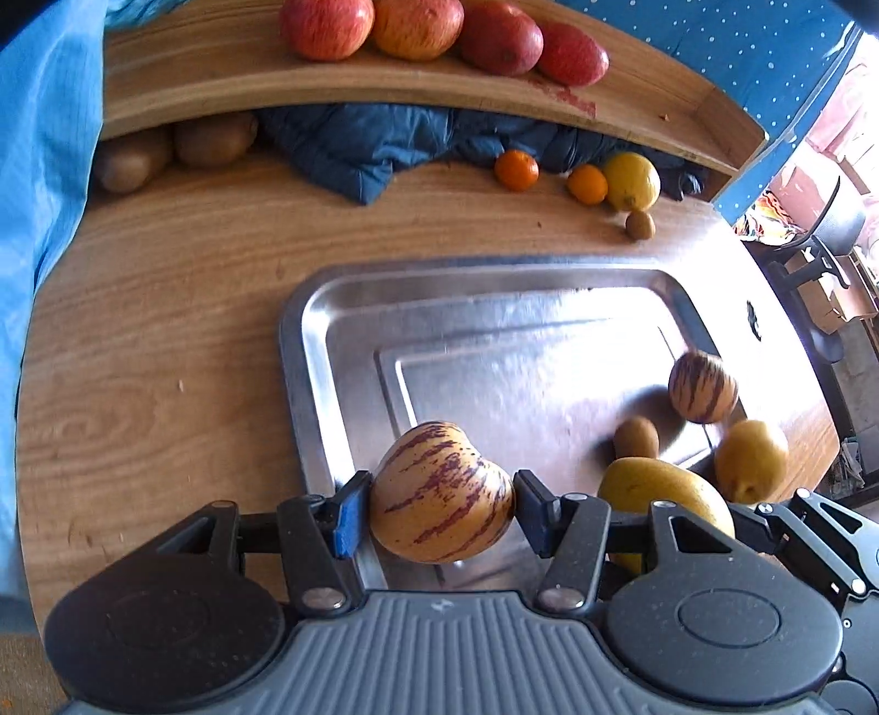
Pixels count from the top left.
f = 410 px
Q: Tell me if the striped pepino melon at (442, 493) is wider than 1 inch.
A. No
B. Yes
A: B. Yes
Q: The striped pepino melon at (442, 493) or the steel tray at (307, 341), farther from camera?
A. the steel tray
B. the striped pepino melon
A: A. the steel tray
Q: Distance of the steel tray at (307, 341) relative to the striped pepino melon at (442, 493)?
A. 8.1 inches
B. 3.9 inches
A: B. 3.9 inches
